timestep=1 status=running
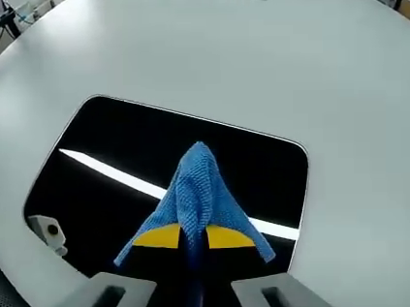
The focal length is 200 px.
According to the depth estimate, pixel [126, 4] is 0.339 metres from the camera.
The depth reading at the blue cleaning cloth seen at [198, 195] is 0.106 metres.
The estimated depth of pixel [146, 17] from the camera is 0.289 metres.
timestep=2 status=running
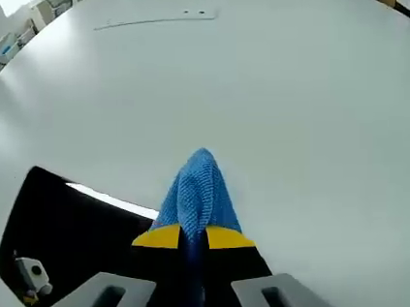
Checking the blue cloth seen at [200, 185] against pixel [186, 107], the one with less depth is the blue cloth seen at [200, 185].
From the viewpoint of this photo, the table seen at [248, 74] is 0.231 metres away.
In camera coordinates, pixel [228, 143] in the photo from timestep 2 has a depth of 0.185 metres.
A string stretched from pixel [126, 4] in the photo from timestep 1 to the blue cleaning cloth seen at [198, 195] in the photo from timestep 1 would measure 0.455 metres.
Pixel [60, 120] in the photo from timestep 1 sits 0.185 metres from the camera.
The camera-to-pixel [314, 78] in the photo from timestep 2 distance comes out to 0.222 metres.
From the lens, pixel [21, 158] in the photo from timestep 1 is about 0.163 metres away.
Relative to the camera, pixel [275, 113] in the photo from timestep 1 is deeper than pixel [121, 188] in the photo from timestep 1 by 0.033 metres.
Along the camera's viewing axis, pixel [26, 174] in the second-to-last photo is 0.154 metres out.
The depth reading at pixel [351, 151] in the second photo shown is 0.169 metres.
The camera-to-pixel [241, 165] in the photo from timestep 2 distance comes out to 0.174 metres.
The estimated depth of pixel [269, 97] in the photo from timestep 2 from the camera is 0.209 metres.
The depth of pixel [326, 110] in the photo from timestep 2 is 0.196 metres.
